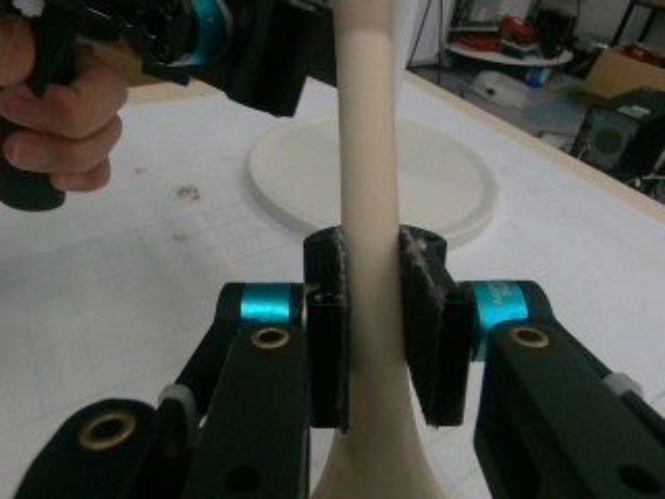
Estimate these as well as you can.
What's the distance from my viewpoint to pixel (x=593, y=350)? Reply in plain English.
The camera sees pixel (x=593, y=350) at a depth of 0.265 m.
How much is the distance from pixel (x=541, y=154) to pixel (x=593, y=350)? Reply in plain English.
Pixel (x=541, y=154) and pixel (x=593, y=350) sit about 0.285 m from each other.
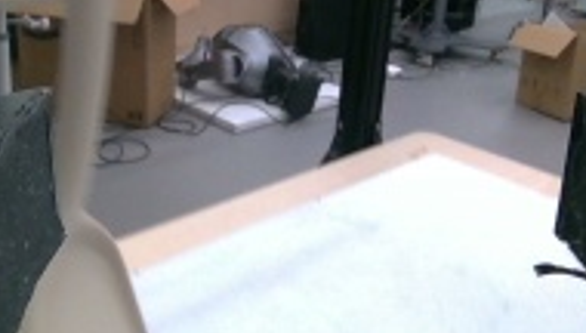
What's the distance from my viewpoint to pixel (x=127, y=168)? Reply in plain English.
The camera sees pixel (x=127, y=168) at a depth of 2.101 m.
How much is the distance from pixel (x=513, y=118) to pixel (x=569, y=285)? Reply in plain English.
Pixel (x=513, y=118) and pixel (x=569, y=285) sit about 2.403 m from each other.
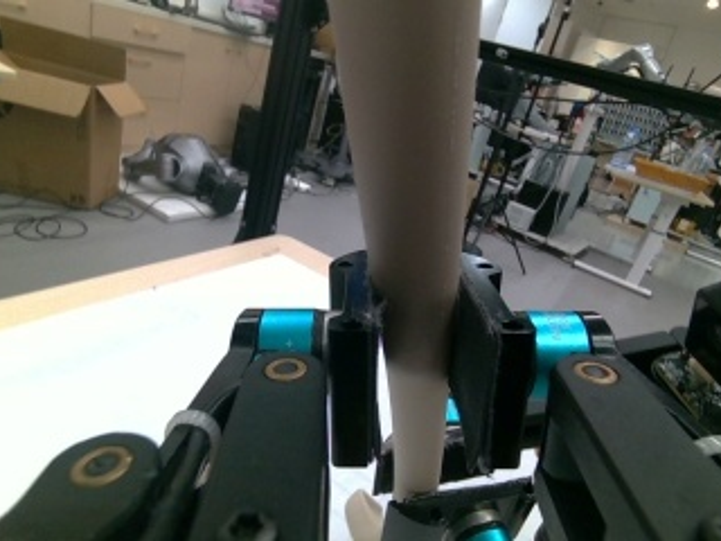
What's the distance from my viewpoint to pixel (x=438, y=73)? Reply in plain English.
The camera sees pixel (x=438, y=73) at a depth of 0.063 m.
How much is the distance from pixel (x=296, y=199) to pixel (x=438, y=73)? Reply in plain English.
Pixel (x=296, y=199) and pixel (x=438, y=73) sit about 2.959 m from each other.
